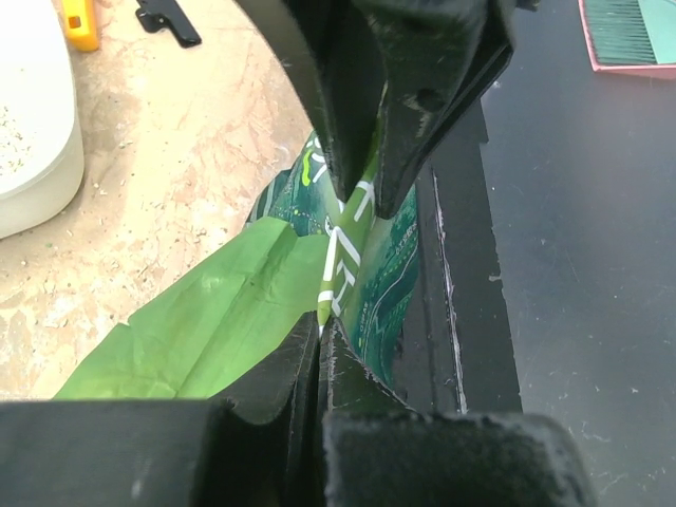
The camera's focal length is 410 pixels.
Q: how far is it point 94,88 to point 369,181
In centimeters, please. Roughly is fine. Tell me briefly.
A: About 35 cm, straight-line.
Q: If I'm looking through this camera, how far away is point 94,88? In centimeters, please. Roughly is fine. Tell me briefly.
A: About 38 cm.
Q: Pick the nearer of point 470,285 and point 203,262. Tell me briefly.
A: Point 203,262, I think.
